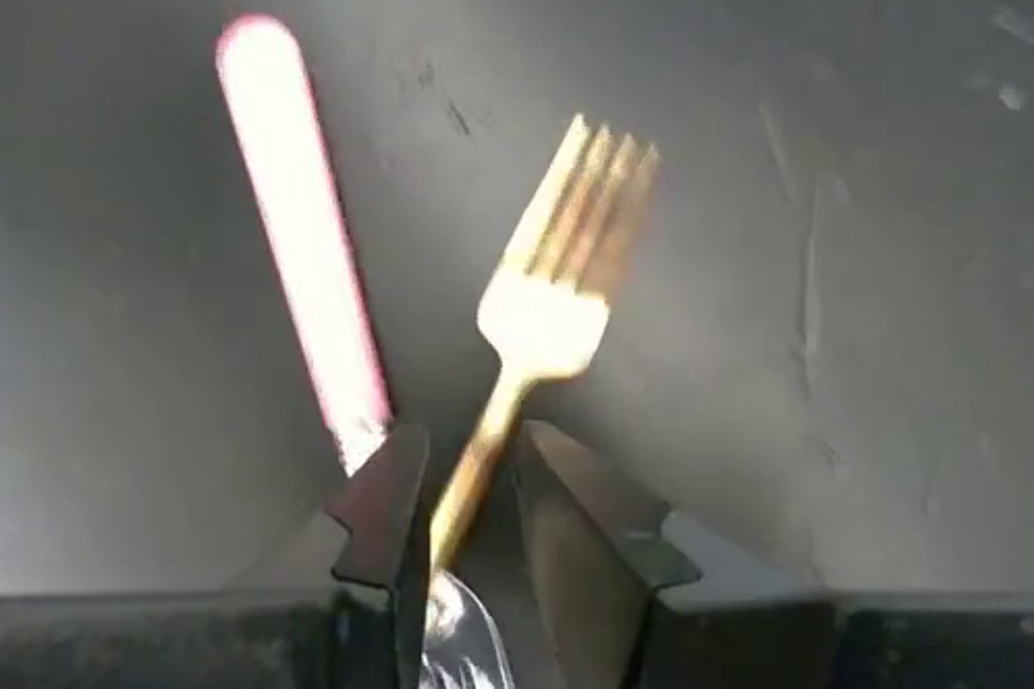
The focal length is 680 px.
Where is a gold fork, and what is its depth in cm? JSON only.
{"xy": [542, 312], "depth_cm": 14.7}
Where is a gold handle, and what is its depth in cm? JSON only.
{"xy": [466, 490], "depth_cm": 14.6}
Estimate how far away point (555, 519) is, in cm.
8.4
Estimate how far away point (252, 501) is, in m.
0.154
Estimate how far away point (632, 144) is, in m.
0.150
